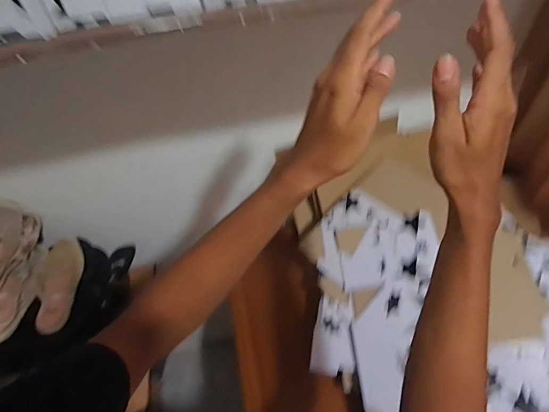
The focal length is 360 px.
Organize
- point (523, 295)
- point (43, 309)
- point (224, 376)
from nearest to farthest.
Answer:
point (523, 295) < point (43, 309) < point (224, 376)

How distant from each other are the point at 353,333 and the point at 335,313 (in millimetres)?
57

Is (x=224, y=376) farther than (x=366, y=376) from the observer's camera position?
Yes

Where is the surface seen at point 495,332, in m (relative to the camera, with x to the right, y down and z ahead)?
(0.413, 0.237, 0.681)

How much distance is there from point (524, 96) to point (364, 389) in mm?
723

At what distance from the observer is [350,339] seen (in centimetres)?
75.1

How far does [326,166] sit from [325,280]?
54.5 centimetres

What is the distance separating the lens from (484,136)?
285 millimetres

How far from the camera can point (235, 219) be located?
0.351 m

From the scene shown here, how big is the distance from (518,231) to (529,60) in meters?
0.367

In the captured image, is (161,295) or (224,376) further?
(224,376)

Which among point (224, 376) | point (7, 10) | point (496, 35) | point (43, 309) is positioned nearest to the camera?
point (496, 35)

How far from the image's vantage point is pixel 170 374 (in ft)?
4.931

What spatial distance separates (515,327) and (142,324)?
0.661m

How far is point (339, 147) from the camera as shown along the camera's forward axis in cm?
30.5

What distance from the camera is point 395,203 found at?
910 mm

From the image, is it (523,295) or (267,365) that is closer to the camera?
(523,295)

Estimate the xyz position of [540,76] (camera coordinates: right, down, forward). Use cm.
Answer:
(56.6, -27.4, 77.3)

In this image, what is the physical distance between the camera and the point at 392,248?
776mm

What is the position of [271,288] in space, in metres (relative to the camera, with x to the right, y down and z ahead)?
(-0.009, 0.219, 0.964)

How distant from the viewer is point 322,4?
0.381 meters

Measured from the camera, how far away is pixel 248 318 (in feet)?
3.020

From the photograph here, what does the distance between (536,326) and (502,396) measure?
0.141 meters
